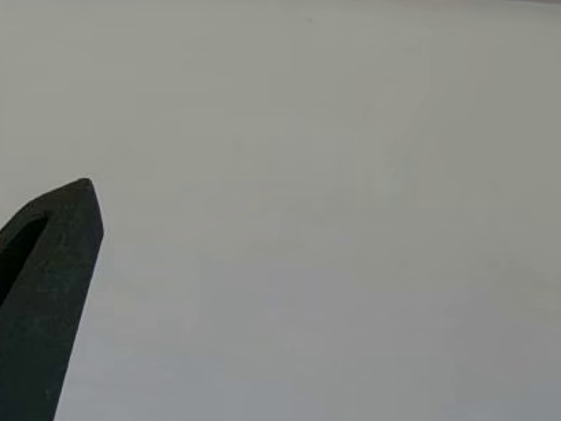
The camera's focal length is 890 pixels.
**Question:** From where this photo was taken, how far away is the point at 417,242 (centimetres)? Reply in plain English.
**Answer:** Looks like 47.0 cm.

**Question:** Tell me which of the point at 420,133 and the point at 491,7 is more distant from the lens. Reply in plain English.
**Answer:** The point at 491,7 is more distant.

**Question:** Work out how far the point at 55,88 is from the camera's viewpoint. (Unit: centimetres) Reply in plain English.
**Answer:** It's about 59.7 cm away.

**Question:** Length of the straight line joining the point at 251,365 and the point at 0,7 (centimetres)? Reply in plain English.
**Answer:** My estimate is 41.3 cm.

